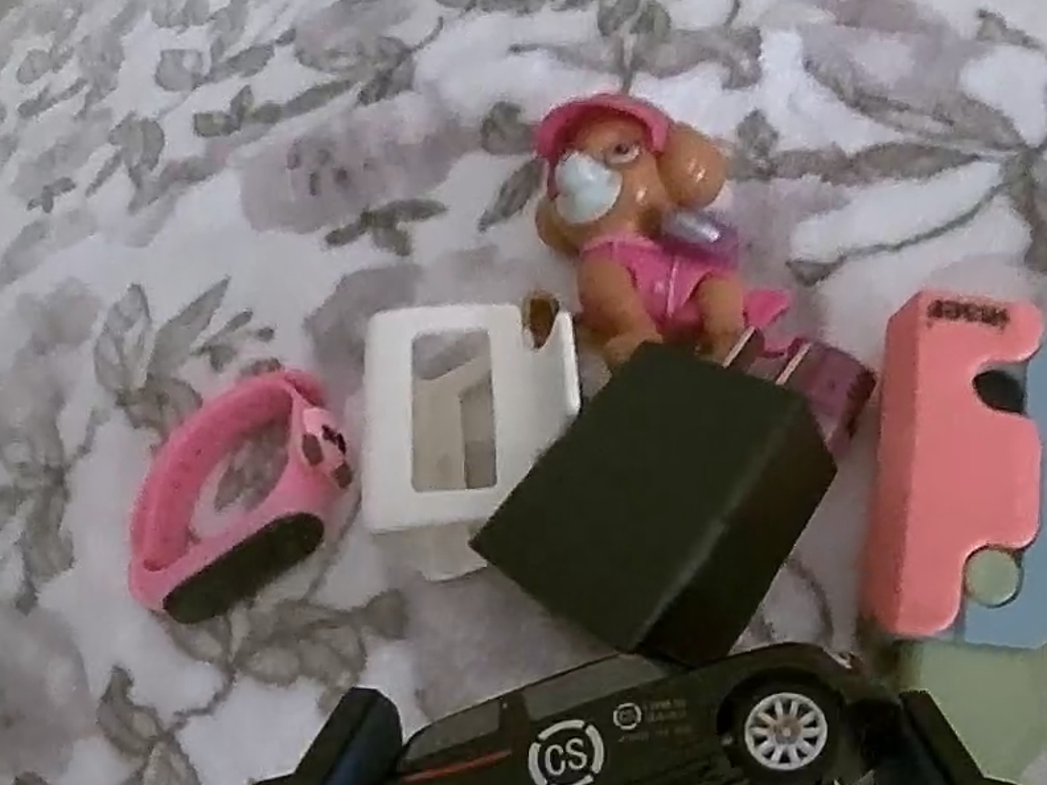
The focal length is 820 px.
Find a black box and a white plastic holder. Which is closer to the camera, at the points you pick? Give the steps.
Black box: at (653, 527), depth ~ 12.6 cm
White plastic holder: at (426, 509), depth ~ 14.7 cm
Comparison: 12.6 < 14.7
Closer to the camera: black box
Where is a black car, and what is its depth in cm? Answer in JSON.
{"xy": [581, 777], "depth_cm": 9.1}
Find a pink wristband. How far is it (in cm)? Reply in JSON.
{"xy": [184, 575], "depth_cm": 16.3}
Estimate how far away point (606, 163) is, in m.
0.170
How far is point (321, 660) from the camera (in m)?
0.169
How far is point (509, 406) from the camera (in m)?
0.159
